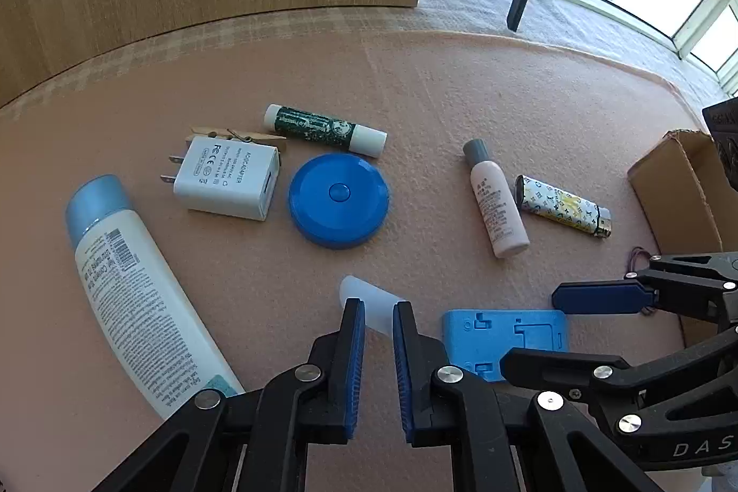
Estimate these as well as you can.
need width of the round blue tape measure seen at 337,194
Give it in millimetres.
Around 49 millimetres
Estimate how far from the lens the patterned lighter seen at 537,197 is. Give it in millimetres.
Around 185 millimetres
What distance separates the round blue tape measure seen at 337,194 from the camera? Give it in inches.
Around 6.3 inches
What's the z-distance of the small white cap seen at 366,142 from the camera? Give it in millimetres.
Around 176 millimetres
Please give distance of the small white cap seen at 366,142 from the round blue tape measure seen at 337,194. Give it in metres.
Around 0.038 metres
